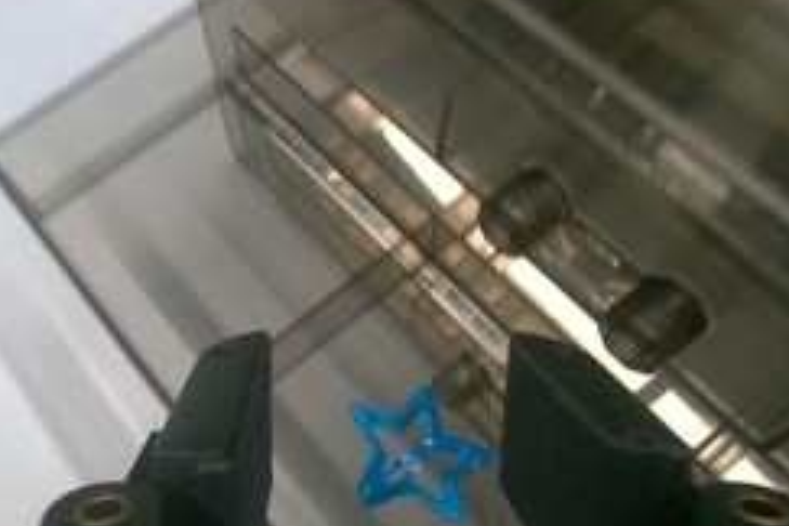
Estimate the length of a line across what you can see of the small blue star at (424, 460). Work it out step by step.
Physical size ≈ 3.0 cm
Edges: (418, 391), (428, 504)
Size in the image = √((428 - 418)² + (504 - 391)²) = 113 px
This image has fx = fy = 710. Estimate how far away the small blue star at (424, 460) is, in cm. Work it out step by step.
Distance from the camera = focal length · physical size / size in the image = 710 · 3.0 / 113 = 18.8 cm
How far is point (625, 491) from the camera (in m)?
0.069
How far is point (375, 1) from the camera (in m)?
0.114
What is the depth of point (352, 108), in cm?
14.4
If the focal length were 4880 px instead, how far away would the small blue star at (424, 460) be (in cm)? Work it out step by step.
Distance from the camera = focal length · physical size / size in the image = 4880 · 3.0 / 113 = 129.6 cm
